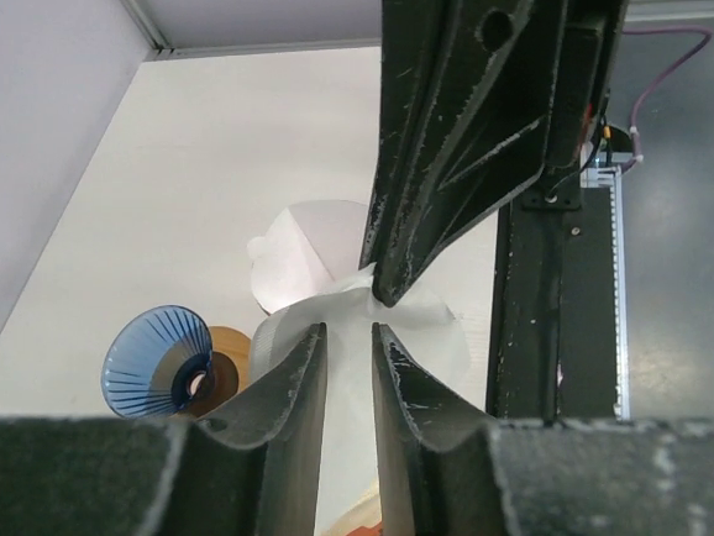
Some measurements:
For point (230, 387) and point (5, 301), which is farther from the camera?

Point (5, 301).

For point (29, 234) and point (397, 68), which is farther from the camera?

Point (29, 234).

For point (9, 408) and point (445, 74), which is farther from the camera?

Point (9, 408).

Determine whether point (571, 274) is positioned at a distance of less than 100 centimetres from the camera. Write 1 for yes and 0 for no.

1

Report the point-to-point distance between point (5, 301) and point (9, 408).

Around 17.9 centimetres.

